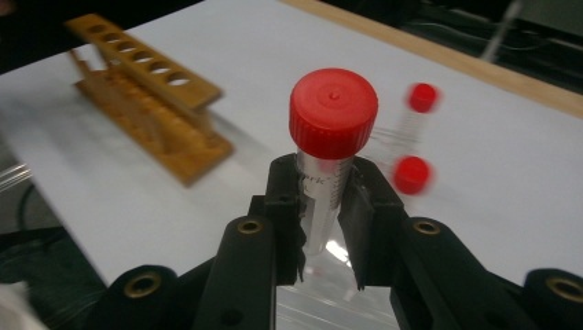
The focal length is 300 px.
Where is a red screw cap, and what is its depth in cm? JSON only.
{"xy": [411, 175], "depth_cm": 15.8}
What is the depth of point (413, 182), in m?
0.156
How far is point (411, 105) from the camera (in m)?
0.206
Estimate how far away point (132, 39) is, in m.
0.326
